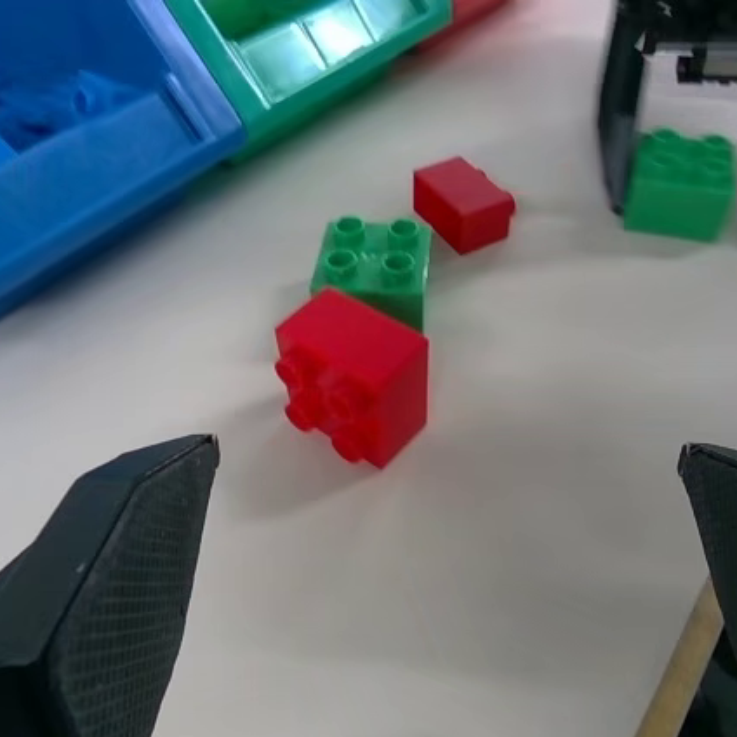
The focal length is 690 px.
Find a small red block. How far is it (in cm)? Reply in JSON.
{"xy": [353, 365], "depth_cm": 16.0}
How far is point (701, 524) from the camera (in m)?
0.099
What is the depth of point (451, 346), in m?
0.206
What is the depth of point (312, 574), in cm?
15.6
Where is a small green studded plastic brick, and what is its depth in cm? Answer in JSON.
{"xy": [685, 178], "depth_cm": 22.6}
